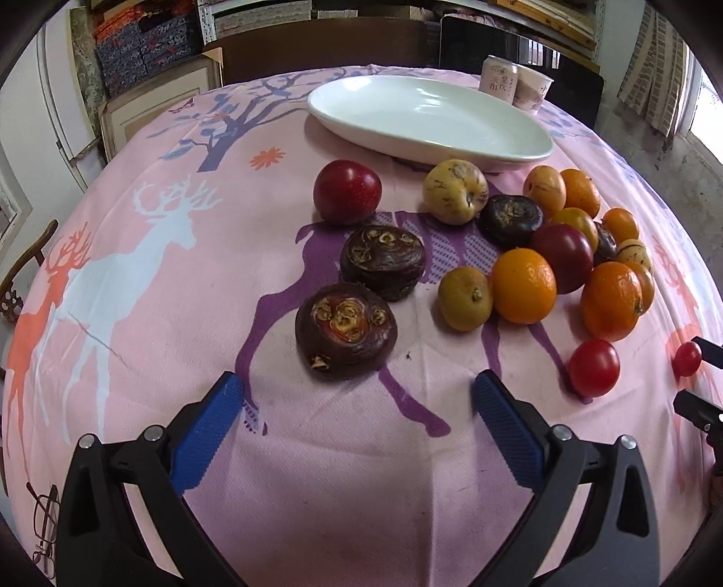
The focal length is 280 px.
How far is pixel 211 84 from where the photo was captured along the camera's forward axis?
0.73 m

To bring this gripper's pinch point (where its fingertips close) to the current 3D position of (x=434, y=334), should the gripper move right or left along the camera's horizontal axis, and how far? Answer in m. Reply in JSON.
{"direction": "right", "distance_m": 0.036}

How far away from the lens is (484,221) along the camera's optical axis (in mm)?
157

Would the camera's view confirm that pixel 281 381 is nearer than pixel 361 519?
No

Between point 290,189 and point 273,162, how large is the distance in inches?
1.95

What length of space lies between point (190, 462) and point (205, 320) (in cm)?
8.0

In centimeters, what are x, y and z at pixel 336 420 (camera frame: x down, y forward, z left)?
(4.9, 10.4, 0.8)

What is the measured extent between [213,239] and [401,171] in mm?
145

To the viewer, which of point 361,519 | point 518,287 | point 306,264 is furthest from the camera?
point 306,264

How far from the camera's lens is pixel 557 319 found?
0.13 metres

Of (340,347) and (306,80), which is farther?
(306,80)

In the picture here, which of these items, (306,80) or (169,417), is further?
(306,80)

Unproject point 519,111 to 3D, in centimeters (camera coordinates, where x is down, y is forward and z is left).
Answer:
(-23.2, 24.3, -20.2)

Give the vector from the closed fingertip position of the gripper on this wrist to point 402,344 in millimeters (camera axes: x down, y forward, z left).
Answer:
(-14, -8, -20)

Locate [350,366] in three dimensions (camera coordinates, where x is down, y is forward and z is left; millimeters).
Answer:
(26, 103, 2)

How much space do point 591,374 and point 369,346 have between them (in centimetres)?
10.6

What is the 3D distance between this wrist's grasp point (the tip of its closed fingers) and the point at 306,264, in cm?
6.2

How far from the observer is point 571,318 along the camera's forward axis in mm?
129

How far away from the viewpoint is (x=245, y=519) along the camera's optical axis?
0.255 ft

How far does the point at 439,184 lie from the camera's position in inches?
5.60

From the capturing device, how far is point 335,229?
16.2 centimetres

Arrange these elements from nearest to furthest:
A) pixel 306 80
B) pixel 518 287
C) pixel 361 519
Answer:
pixel 361 519
pixel 518 287
pixel 306 80

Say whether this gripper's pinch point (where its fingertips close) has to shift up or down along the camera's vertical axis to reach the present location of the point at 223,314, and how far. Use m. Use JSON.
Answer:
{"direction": "up", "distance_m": 0.027}

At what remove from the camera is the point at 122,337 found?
0.12 m

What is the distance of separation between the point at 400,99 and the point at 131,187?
331mm

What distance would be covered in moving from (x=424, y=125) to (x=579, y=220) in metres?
0.19

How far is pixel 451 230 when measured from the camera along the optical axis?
0.16 m
